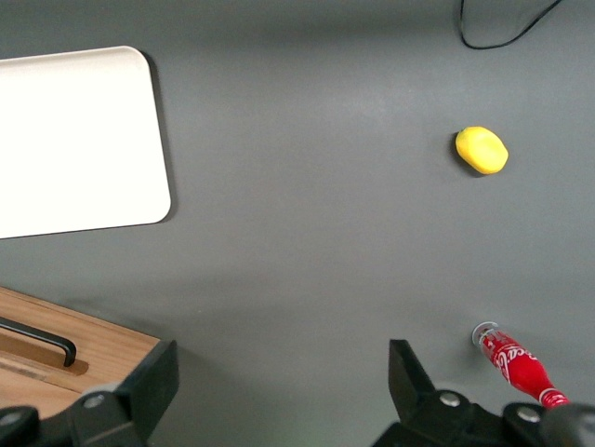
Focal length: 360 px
depth to the point at x=498, y=88 (cm):
54.9
estimated depth of the point at x=52, y=248 (cm):
58.7
depth to the point at x=566, y=132 (cm):
55.9
farther of the point at x=296, y=426 and the point at x=427, y=20:
point at x=296, y=426
